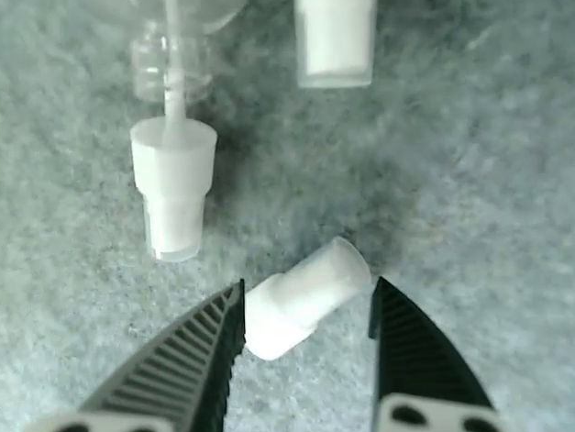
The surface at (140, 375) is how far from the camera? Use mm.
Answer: Roughly 86 millimeters.
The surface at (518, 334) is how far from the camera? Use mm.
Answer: Roughly 136 millimeters.
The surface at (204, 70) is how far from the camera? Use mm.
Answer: Roughly 130 millimeters.
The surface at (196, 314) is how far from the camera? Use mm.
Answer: Roughly 107 millimeters.
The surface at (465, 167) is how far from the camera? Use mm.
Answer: Roughly 119 millimeters.
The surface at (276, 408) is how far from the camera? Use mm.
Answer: Roughly 196 millimeters.
